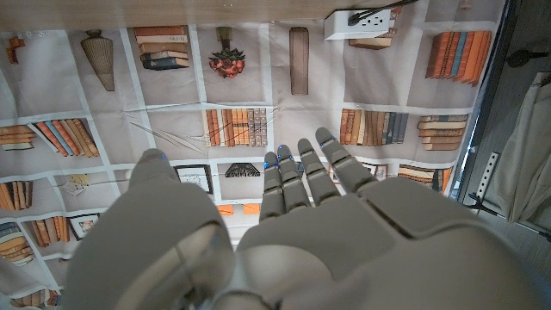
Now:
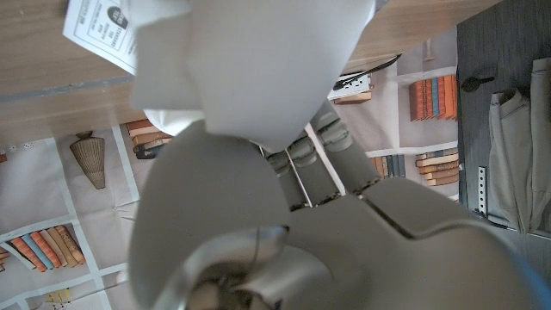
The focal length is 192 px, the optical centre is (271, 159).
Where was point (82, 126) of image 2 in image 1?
[91, 22]
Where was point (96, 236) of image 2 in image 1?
[108, 135]
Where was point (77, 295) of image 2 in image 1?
[93, 181]
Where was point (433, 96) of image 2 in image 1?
[457, 53]
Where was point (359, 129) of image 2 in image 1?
[369, 79]
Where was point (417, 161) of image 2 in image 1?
[420, 123]
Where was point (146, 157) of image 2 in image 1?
[152, 67]
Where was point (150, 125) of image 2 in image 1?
[156, 34]
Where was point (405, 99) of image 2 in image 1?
[426, 51]
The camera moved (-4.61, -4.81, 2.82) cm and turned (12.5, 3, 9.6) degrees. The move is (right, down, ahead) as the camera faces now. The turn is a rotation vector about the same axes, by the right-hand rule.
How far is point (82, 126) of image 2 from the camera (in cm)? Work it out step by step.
Same point in image 1: (91, 22)
Lens distortion: small, but non-square pixels can throw off triangulation
Depth by eye ≈ 40.7 cm
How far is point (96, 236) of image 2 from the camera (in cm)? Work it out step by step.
Same point in image 1: (108, 135)
Lens distortion: small, but non-square pixels can throw off triangulation
Depth by eye ≈ 50.1 cm
